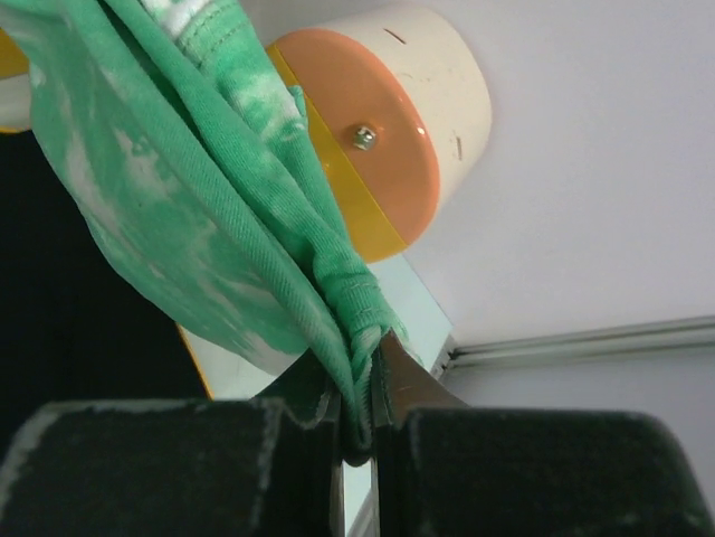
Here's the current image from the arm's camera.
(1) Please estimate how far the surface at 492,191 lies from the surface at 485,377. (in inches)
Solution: 11.9
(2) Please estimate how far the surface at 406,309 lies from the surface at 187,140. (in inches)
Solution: 22.7
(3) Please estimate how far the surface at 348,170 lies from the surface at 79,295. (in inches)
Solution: 9.5
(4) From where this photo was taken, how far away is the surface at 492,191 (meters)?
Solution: 0.547
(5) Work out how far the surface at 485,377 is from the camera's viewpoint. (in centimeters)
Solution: 68.7
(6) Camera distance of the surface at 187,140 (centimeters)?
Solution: 11.5
